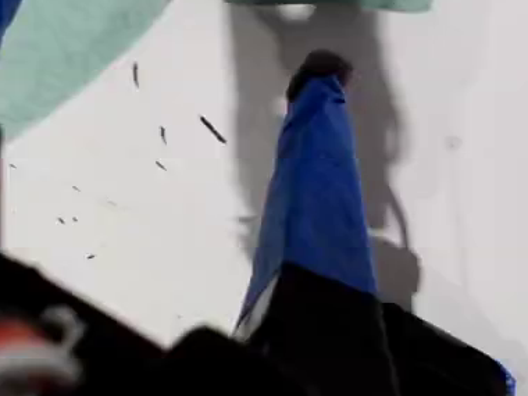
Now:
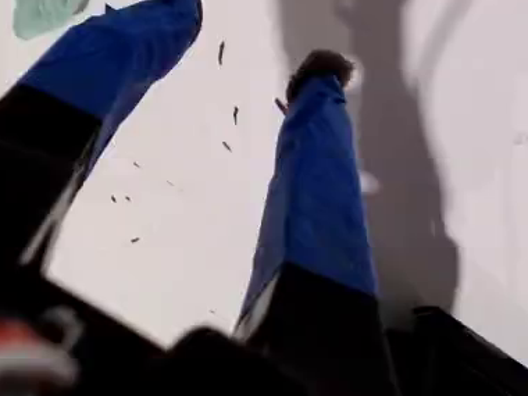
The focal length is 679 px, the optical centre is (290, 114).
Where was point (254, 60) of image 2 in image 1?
[171, 81]
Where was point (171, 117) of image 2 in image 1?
[101, 140]
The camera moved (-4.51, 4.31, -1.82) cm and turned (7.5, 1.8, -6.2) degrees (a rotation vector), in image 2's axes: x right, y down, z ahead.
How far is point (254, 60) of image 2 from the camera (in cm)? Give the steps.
In image 1: (171, 81)
Lens distortion: small
Corrected for the turn = (171, 81) rotated by (-7.5, -1.8, 6.2) degrees = (148, 156)
Parallax in x = 148 − 254 = -106 px
Pixels from centre = 148 − 290 = -142 px
Depth = (focal length × move right − pixels from centre × move ahead) ÷ parallax = (679 × (-4.51) − (-142) × (-1.82)) ÷ (-106) = (-3062.29 − 258.44) ÷ (-106) = -3320.73 ÷ (-106) = 31.3 cm
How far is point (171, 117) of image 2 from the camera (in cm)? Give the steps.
In image 1: (101, 140)
Lens distortion: small
Corrected for the turn = (101, 140) rotated by (-7.5, -1.8, 6.2) degrees = (69, 208)
Parallax in x = 69 − 171 = -102 px
Pixels from centre = 69 − 290 = -221 px
Depth = (focal length × move right − pixels from centre × move ahead) ÷ parallax = (679 × (-4.51) − (-221) × (-1.82)) ÷ (-102) = (-3062.29 − 402.22) ÷ (-102) = -3464.51 ÷ (-102) = 34.0 cm
